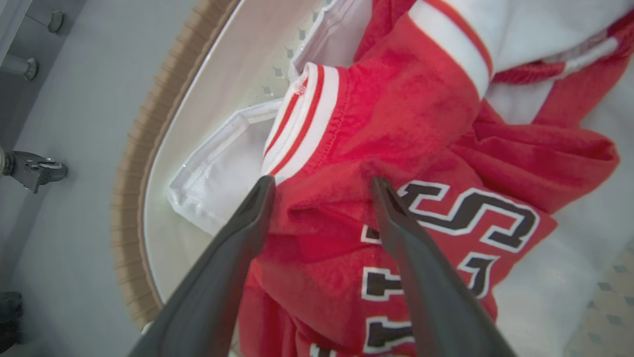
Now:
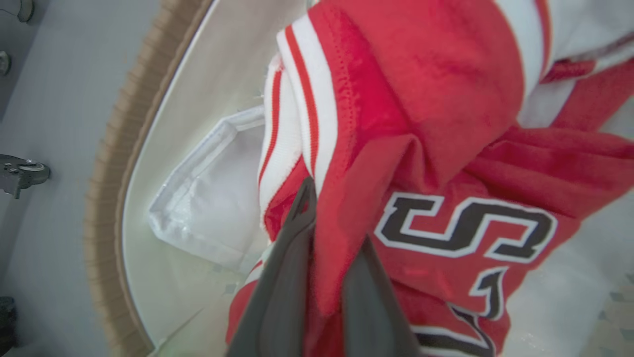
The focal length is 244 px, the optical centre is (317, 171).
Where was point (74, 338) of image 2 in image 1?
[79, 336]
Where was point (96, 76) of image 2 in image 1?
[117, 82]
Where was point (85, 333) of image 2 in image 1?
[90, 331]
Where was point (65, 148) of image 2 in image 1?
[83, 149]
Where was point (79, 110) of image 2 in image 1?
[99, 114]
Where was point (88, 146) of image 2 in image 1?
[106, 148]
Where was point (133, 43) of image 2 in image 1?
[153, 53]
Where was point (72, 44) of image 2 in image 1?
[95, 53]
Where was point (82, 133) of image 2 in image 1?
[101, 135]
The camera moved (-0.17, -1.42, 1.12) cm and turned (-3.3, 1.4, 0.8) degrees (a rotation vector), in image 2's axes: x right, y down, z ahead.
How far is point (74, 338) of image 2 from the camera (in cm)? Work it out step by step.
Match in image 1: (79, 336)
Lens distortion: too large to triangulate
Estimated depth ≈ 33.7 cm
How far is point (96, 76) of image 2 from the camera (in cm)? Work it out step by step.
Match in image 1: (117, 82)
Lens distortion: too large to triangulate
Estimated depth ≈ 30.9 cm
